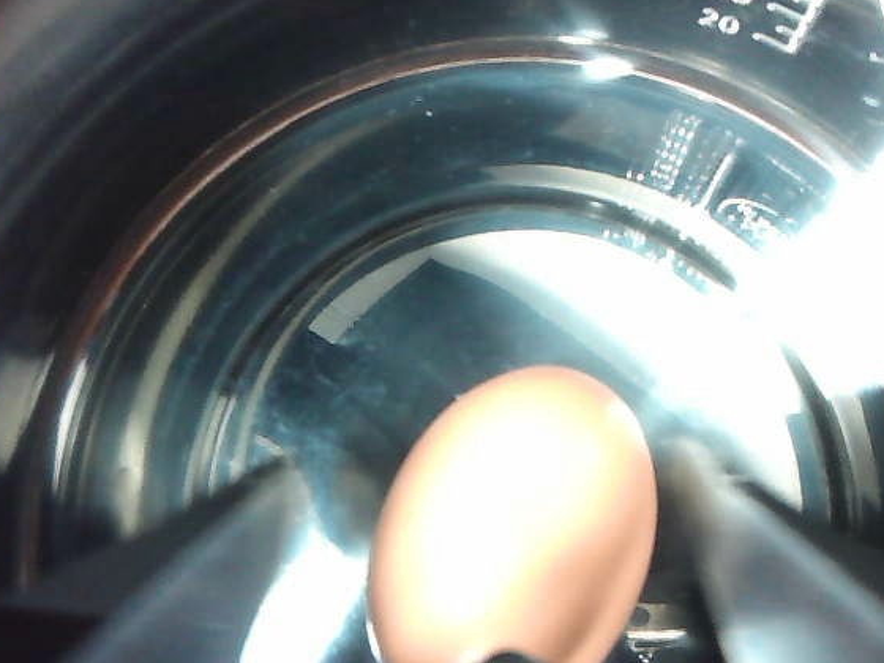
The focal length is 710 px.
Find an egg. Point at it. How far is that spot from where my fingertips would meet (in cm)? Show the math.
Where the fingertips would meet: pixel (496, 469), depth ~ 13.4 cm
Egg: pixel (513, 543), depth ~ 10.1 cm
Ahead = object depth - fingertip depth = 10.1 - 13.4 = -3.3 cm
Right of the fingertips ~ 0.2 cm
Down from the fingertips ~ 0.4 cm
Distance = sqrt(ahead**2 + right**2 + down**2) = sqrt((-3.3)**2 + 0.2**2 + 0.4**2) = 3.3 cm
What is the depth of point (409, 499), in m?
0.110
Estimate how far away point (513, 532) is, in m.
0.101
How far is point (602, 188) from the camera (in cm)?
16.5
